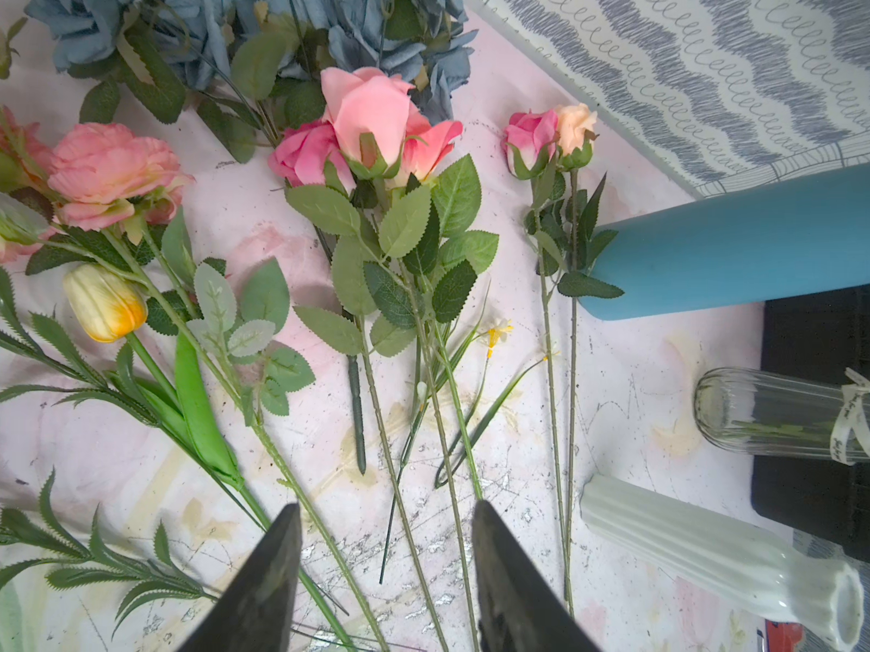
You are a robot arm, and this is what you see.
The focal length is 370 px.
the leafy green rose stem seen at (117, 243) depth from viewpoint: 20.6 centimetres
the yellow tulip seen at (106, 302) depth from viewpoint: 20.6 centimetres
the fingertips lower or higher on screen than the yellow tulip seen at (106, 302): lower
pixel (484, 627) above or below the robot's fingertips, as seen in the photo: below
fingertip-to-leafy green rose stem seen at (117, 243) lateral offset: left 15.2 centimetres
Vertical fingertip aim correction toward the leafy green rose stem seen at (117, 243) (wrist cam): up
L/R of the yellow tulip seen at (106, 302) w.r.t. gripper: left
